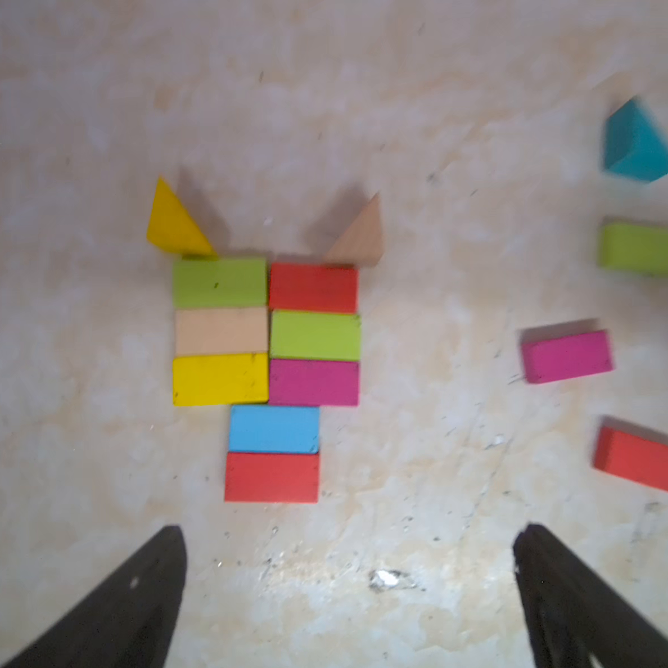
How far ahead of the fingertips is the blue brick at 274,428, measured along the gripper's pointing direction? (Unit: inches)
Approximately 5.3 in.
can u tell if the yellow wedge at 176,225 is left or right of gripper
Left.
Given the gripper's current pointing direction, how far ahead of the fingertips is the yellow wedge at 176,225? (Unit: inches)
Approximately 7.0 in.
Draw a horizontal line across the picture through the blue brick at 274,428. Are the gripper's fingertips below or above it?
Below.
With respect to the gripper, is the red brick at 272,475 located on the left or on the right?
Left.
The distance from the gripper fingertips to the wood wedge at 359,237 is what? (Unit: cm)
Approximately 18.7 cm.
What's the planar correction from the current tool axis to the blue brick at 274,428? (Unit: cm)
Left 4.9 cm and down 7.7 cm.
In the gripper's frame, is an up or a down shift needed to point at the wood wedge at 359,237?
Up.
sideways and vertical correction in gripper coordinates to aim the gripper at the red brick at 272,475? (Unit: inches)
Left 2.0 in and down 4.0 in.
